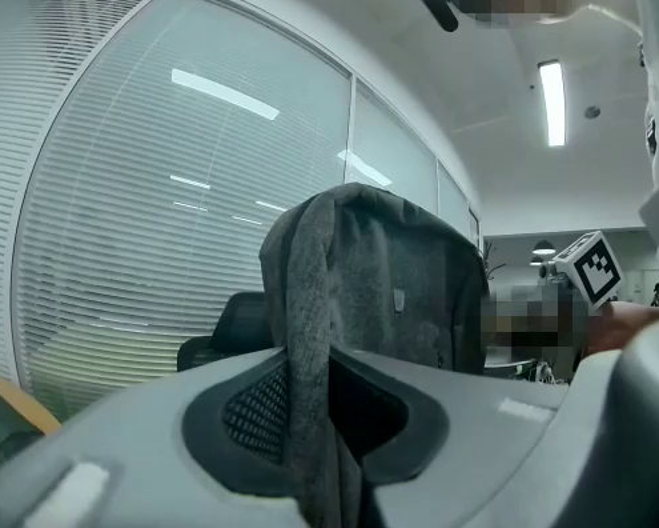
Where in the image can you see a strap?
[310,367]

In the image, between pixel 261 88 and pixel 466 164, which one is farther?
pixel 466 164

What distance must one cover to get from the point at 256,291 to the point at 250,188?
34.2cm

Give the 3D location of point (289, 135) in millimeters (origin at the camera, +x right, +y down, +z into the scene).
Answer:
(-146, -502, 685)

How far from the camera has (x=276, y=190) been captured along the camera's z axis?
662 millimetres

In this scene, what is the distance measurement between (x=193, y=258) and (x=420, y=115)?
2054 mm

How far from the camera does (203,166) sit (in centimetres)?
49.2

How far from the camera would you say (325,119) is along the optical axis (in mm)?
801

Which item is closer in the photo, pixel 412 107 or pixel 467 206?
pixel 412 107

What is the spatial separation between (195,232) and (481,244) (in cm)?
383.4

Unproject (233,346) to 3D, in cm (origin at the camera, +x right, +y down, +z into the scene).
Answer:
(-25.0, 22.2, 47.8)

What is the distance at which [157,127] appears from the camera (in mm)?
383

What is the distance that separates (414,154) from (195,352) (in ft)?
5.648

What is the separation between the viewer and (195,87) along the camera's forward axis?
0.431m

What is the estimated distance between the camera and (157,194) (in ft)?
1.355

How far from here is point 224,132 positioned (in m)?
0.522

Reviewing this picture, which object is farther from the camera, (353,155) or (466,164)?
(466,164)

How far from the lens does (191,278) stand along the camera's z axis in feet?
1.609
